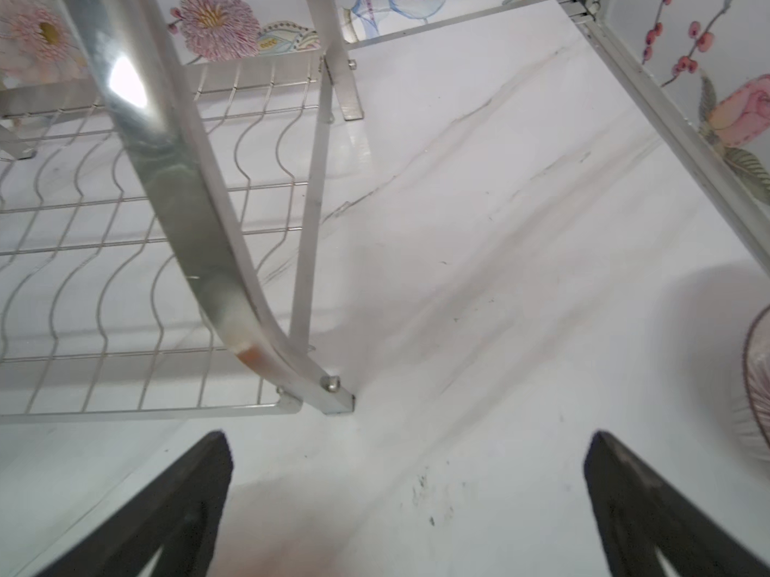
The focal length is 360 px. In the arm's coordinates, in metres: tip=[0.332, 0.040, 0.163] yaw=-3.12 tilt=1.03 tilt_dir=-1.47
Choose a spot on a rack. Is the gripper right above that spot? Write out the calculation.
Rack: pixel (39, 267)
Spot straight below the gripper: (431, 471)
Offset right in the image: about -0.342 m
Offset up in the image: about 0.149 m
Image right, in the arm's axes = (cos(yaw), sin(yaw)) = (cos(-3.12), sin(-3.12)) = (-1.000, -0.022)
Image up, in the arm's axes = (-sin(yaw), cos(yaw)) = (0.022, -1.000)
Move = offset right * image right + offset up * image up = -0.342 * (-1.000, -0.022) + 0.149 * (0.022, -1.000) = (0.345, -0.141) m
Goal = tip + move = (0.332, 0.040) + (0.345, -0.141) = (0.677, -0.101) m
Distance to move = sqrt(0.345^2 + (-0.141)^2) = 0.373 m
Lined up (within 0.02 m)? 0.373 >= 0.02, so no
